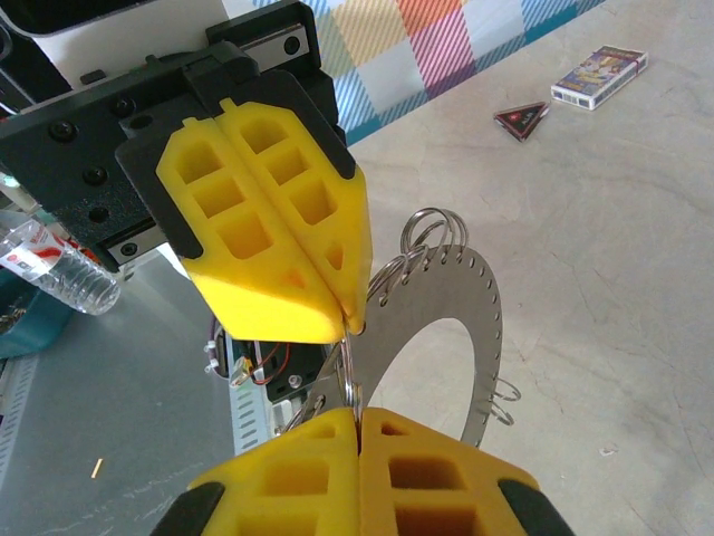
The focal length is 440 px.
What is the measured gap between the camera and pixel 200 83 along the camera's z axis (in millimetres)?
119

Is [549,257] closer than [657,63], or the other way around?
[549,257]

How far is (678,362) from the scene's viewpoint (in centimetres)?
32.3

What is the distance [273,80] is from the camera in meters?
0.121

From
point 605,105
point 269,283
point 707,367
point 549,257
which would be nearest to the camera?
point 269,283

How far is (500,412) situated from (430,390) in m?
0.062

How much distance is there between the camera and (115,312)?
2.179ft

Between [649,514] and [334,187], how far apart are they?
31.5cm

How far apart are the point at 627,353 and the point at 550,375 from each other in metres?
0.060

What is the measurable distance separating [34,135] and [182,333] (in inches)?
19.53

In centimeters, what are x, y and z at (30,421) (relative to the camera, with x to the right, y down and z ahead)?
(-43.8, 20.7, 59.2)

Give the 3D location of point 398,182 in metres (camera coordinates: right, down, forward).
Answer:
(0.061, -0.113, 0.573)

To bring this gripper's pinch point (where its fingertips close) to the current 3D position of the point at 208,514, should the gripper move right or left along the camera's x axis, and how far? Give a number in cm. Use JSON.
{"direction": "left", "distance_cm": 2.0}

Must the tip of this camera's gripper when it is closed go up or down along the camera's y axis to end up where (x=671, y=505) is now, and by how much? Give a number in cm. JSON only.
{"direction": "down", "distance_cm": 11.6}

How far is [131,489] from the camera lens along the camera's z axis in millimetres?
456

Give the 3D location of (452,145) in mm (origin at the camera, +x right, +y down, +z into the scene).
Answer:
(132, -162, 574)

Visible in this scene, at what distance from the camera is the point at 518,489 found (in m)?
0.061

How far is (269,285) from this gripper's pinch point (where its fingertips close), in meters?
0.037

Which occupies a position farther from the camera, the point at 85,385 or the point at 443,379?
the point at 85,385

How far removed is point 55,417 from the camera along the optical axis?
1.888 ft

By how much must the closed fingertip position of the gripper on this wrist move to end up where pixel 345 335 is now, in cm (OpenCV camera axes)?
(-0.3, -2.0, 1.0)

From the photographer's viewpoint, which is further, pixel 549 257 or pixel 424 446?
pixel 549 257

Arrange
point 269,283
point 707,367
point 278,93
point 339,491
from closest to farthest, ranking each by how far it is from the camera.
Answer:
point 339,491 → point 269,283 → point 278,93 → point 707,367

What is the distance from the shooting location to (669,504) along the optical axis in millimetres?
279

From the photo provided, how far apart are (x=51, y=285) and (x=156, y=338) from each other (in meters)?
0.175

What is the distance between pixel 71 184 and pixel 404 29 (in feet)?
2.041

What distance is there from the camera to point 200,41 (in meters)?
0.143
